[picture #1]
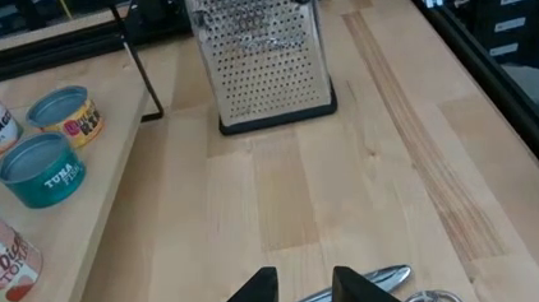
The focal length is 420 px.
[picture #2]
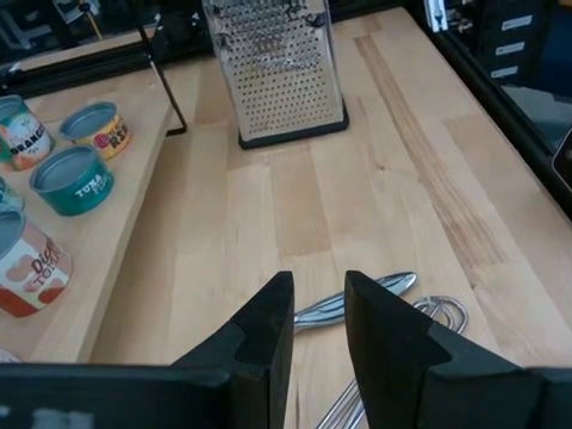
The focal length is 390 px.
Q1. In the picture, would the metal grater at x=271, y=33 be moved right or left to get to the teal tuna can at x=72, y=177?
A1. Left

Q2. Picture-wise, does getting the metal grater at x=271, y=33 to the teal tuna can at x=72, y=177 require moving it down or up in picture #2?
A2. Down

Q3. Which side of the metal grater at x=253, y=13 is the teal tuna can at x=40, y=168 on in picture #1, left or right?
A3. Left

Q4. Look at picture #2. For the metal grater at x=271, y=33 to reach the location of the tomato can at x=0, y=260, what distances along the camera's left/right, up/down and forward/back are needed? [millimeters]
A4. Left: 177 millimeters, down: 200 millimeters, back: 105 millimeters

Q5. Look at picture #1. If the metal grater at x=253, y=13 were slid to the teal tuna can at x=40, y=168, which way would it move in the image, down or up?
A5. Down

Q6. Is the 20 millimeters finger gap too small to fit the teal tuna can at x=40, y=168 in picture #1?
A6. Yes

